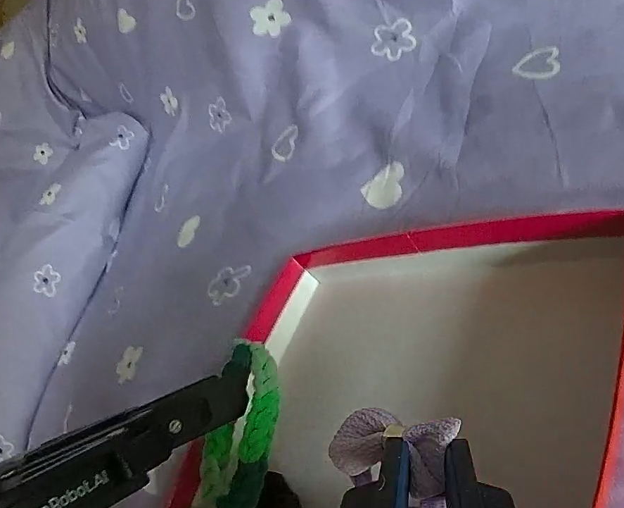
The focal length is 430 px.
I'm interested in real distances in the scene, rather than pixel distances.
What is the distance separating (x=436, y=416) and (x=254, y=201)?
0.960 ft

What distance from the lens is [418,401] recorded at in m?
0.17

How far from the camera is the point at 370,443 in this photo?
0.408ft

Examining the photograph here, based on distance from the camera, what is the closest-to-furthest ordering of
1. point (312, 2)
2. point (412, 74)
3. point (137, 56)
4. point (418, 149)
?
1. point (418, 149)
2. point (412, 74)
3. point (312, 2)
4. point (137, 56)

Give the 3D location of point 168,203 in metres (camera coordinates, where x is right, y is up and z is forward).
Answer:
(-0.190, 0.071, 0.548)

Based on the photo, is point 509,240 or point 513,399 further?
point 509,240

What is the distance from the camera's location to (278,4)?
398mm

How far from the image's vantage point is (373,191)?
0.31 metres

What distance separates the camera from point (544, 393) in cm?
13.7

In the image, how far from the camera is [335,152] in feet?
1.19

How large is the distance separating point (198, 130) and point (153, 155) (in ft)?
0.47

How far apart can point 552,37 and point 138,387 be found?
0.43m

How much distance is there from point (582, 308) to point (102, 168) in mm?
667

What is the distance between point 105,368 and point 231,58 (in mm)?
358

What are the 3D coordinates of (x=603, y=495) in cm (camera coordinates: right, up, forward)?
(7.3, -6.1, 8.0)

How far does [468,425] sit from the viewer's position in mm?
151

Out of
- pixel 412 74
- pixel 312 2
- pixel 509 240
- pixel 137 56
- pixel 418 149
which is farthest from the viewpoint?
pixel 137 56

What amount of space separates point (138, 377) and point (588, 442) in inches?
14.08

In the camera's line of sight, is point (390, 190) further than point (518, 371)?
Yes

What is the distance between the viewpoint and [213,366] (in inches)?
11.47

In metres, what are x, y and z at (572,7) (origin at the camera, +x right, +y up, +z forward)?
(0.178, 0.203, 0.250)

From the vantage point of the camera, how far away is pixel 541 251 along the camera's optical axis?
0.570 feet

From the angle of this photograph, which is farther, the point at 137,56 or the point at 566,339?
the point at 137,56
